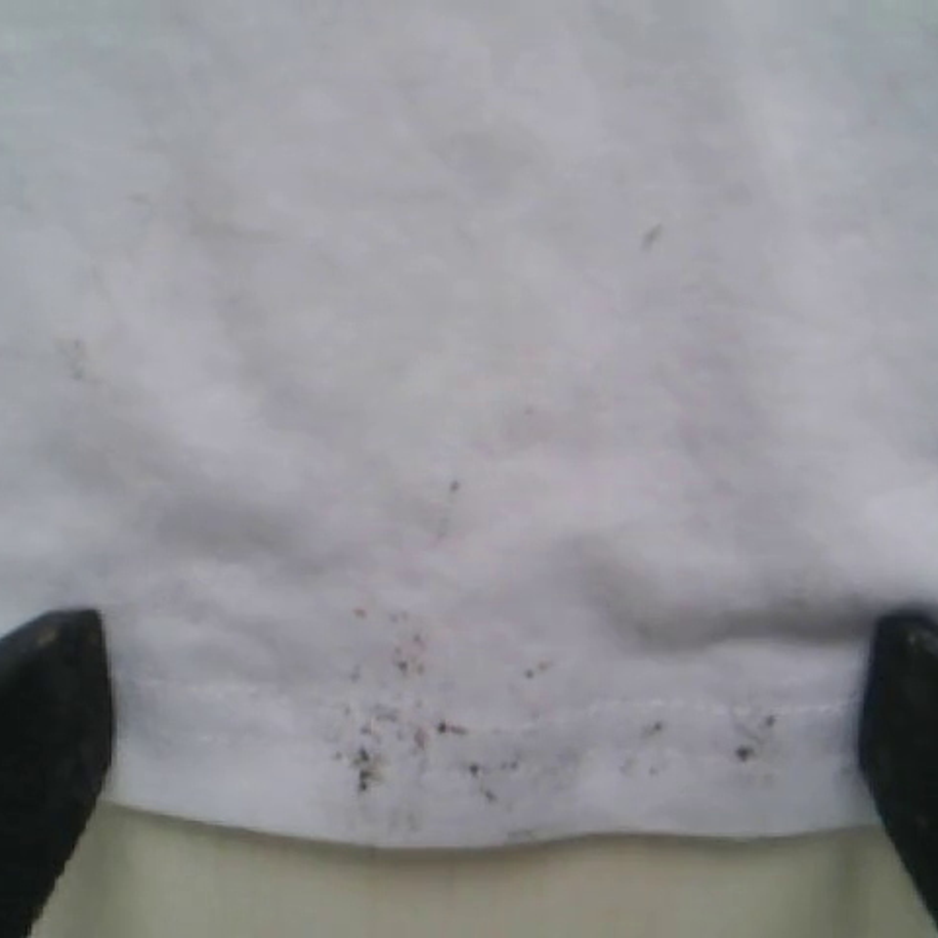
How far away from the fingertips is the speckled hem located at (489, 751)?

approximately 0.009 meters

